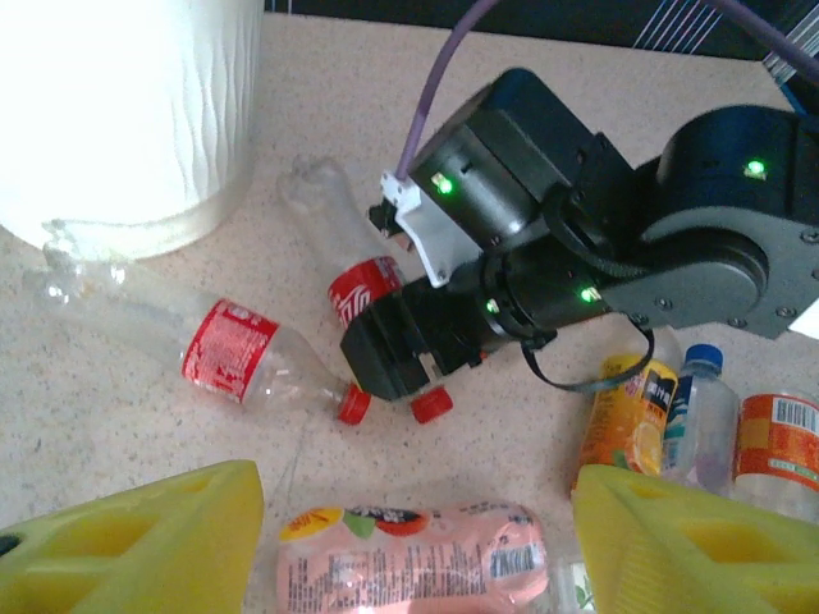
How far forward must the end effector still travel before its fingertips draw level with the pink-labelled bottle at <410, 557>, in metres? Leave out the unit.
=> 0.128
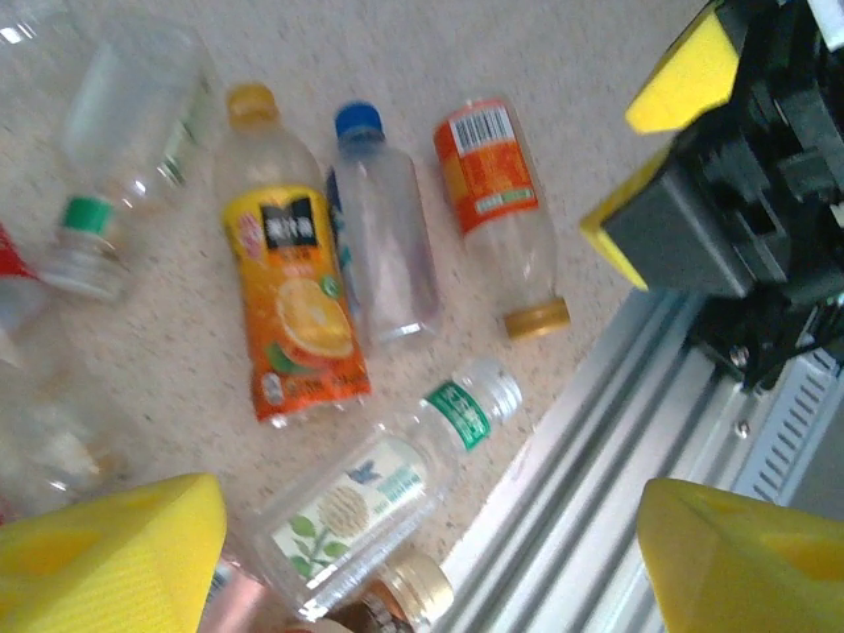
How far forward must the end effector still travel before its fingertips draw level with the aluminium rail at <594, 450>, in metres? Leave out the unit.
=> 0.192
